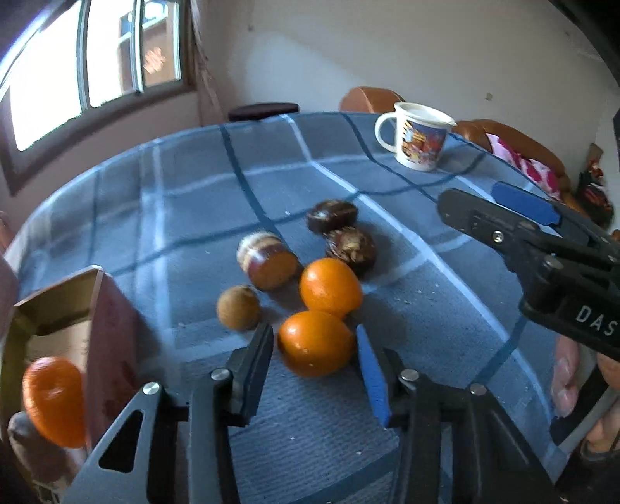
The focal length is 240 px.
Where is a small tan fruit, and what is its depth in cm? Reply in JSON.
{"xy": [237, 308], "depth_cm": 13.1}
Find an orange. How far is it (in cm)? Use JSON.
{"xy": [315, 342], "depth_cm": 10.7}
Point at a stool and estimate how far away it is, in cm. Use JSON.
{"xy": [259, 111], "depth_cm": 161.3}
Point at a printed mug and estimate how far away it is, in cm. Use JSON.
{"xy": [422, 128], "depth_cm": 27.4}
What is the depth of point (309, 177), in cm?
28.0
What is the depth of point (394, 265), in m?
0.18
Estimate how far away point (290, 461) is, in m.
0.09
